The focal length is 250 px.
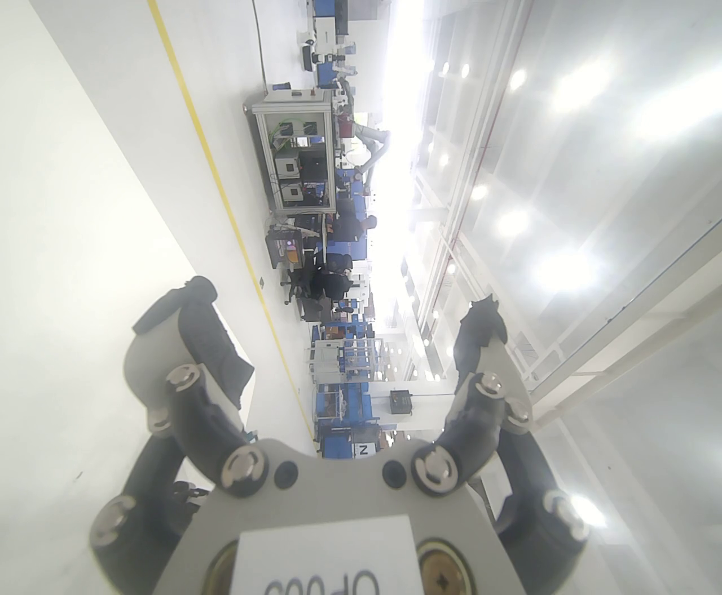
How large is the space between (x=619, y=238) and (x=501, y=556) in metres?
3.78

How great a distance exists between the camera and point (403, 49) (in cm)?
582.7

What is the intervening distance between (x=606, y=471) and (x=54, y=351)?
554.9cm

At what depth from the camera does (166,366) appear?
0.304ft

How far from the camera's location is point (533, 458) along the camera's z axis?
0.08m

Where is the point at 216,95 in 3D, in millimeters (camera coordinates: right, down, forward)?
(-968, -1480, 1860)

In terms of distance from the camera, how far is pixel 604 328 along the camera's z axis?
8.150ft

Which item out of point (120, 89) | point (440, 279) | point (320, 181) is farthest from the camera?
point (440, 279)

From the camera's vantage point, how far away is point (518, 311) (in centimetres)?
423.1

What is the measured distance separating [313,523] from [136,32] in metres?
1.96

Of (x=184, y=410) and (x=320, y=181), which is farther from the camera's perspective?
(x=320, y=181)

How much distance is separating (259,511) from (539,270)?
4.64m

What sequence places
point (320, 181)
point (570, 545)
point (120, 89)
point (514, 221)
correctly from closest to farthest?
point (570, 545), point (120, 89), point (320, 181), point (514, 221)

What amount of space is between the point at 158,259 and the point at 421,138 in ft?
25.87

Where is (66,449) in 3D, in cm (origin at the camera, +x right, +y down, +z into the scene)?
(-32.7, 17.9, 29.3)

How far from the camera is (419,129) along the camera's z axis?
6.64 metres

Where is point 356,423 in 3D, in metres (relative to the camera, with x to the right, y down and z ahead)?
(0.206, 2.769, 5.438)

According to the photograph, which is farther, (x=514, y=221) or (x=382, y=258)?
(x=382, y=258)

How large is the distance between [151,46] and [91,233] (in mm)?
1625

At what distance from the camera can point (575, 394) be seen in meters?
3.34

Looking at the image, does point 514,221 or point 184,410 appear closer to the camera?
point 184,410

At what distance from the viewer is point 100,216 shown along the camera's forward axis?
349mm

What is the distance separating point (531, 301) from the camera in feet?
13.05
